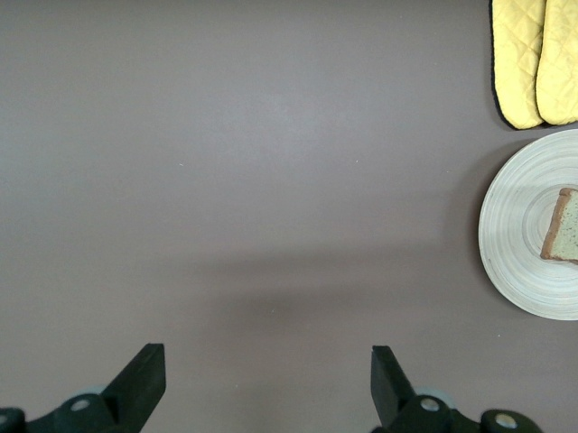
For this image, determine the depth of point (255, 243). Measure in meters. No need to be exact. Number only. 0.56
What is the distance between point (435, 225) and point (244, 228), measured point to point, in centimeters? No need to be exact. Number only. 31
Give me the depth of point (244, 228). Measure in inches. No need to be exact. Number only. 22
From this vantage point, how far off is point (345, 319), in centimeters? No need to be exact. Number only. 58
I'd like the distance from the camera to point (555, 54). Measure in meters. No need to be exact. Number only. 0.50
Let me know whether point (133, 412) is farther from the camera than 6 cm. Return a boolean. true
